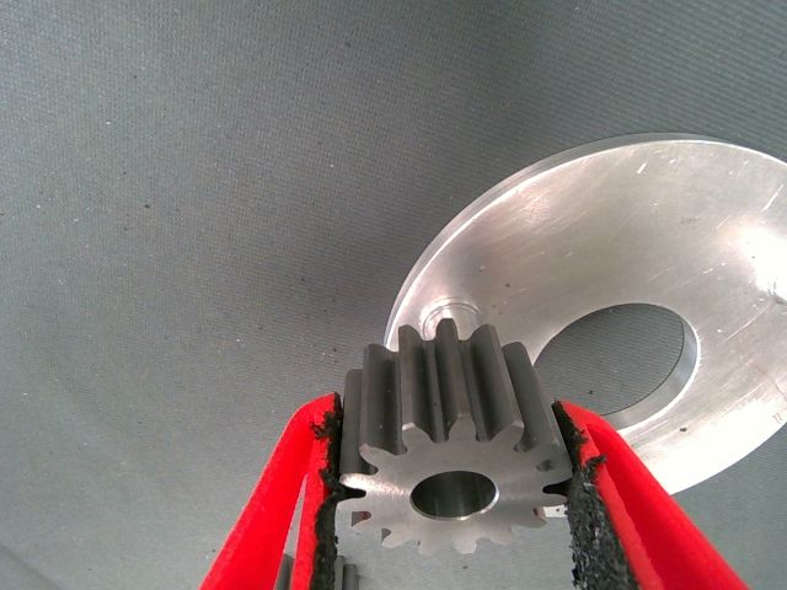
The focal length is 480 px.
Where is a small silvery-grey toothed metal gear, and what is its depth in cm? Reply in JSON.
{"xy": [455, 449], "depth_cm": 7.7}
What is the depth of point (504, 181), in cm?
11.6
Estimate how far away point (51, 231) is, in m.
0.118
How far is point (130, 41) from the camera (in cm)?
9.8
